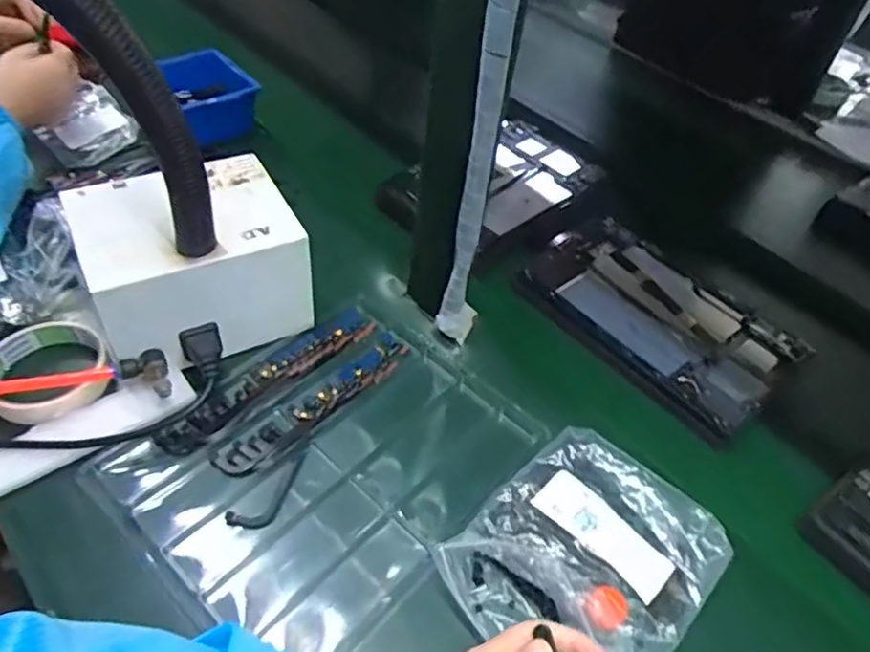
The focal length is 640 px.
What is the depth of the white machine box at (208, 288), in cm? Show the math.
Endpoints: (86, 285), (309, 240)
Real size ≈ 18.6 cm
Size in pixels = √((309 − 86)² + (285 − 240)²) = 227 px
Distance from the camera = focal length × real size / size in pixels = 640 × 18.6 / 227 = 52.4 cm
